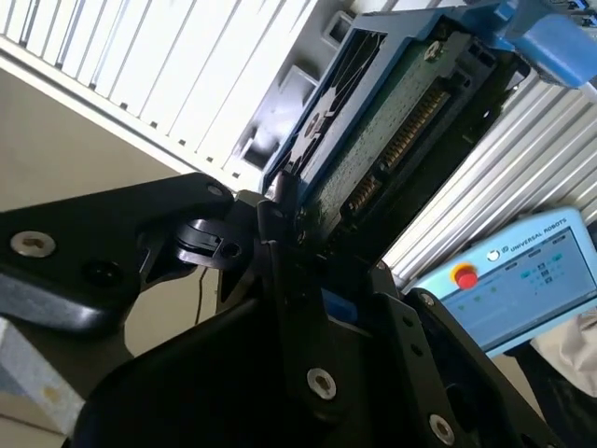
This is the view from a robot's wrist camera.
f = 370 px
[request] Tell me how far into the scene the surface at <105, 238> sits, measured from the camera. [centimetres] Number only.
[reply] 7.6
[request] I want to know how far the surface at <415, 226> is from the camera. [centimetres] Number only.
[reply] 53.1
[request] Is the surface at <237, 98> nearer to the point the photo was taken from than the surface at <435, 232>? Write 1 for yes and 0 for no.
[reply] 1
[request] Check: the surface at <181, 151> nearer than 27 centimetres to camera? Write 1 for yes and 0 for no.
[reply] 0
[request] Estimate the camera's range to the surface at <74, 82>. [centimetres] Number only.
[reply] 44.2
